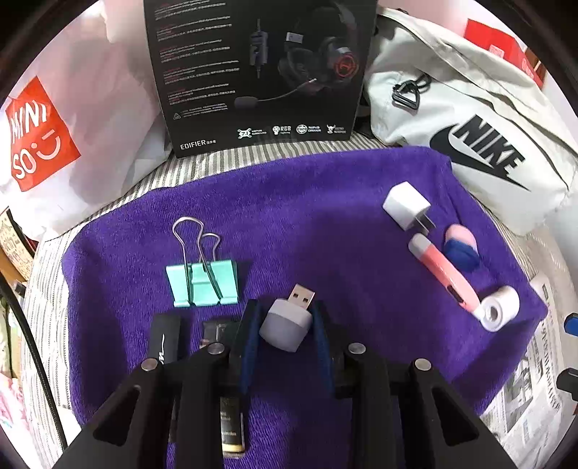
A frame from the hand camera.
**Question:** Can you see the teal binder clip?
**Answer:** yes

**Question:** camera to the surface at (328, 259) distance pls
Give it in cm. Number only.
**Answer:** 14.6

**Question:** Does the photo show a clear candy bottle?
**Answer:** no

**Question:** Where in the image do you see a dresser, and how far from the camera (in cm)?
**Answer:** dresser not visible

